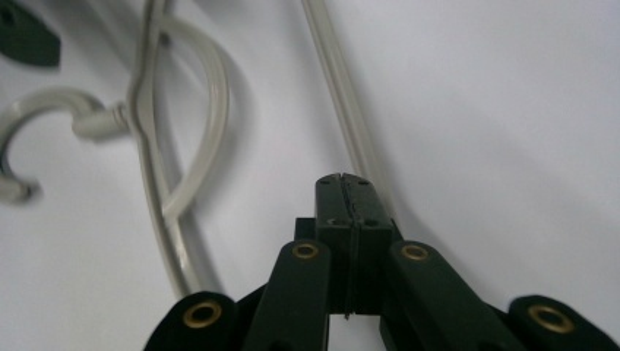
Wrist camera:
Question: From where the camera stands, is the surface at (275,70) or the surface at (576,217) closer?
Answer: surface at (576,217)

Question: From where this photo was taken, how far away is the straight bar near (344,94)? (Unit: millimetres)
Answer: 164

Question: Please tell me whether the surface at (401,186) or the surface at (37,85) is farther from the camera.
Answer: surface at (37,85)

